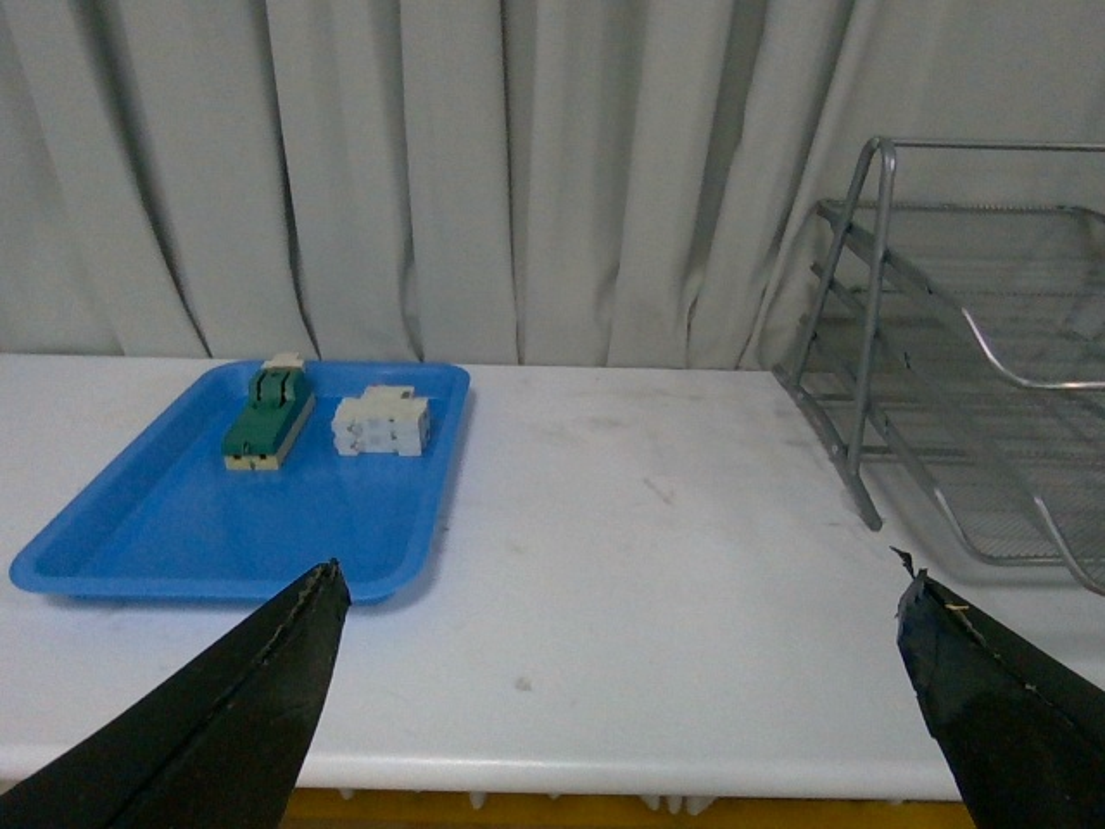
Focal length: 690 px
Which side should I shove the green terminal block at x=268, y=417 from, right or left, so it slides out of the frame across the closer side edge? right
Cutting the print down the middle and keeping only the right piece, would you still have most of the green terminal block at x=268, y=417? no
